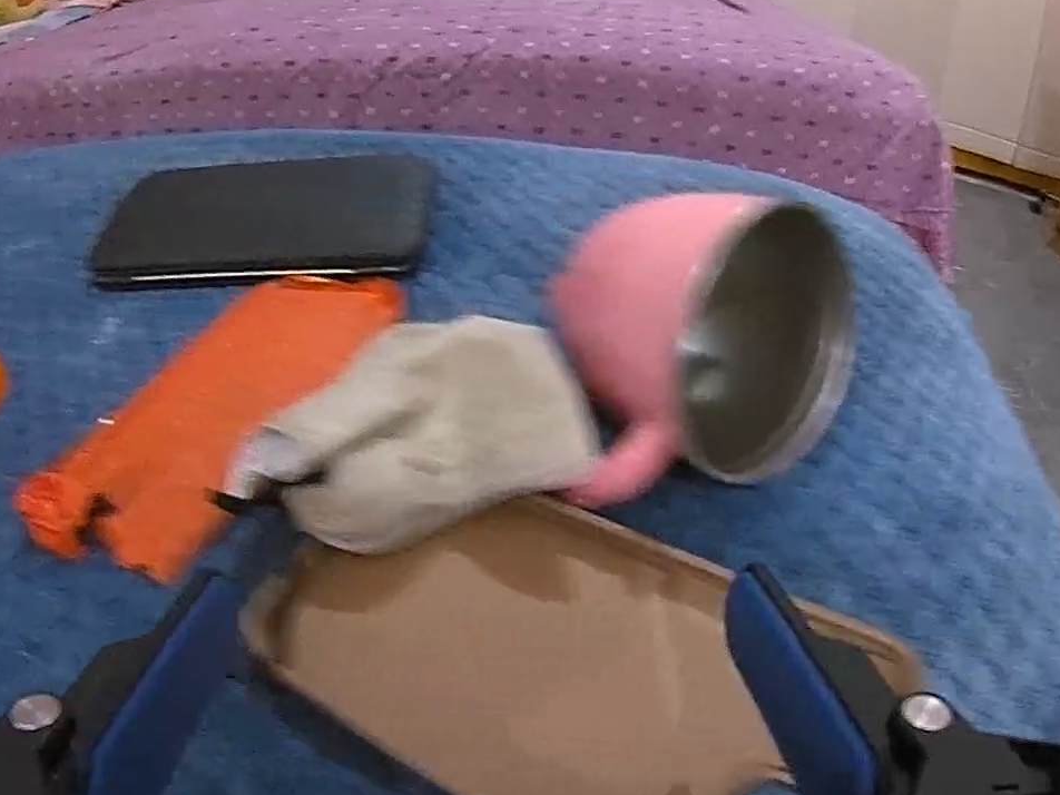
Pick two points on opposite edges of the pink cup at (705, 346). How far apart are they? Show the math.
Real size ≈ 7.6 cm
Opposite edges: (691, 194), (717, 477)
Size in pixels = √((717 - 691)² + (477 - 194)²) = 284 px
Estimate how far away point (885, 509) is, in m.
0.169
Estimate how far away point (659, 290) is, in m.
0.159
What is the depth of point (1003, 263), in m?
1.437
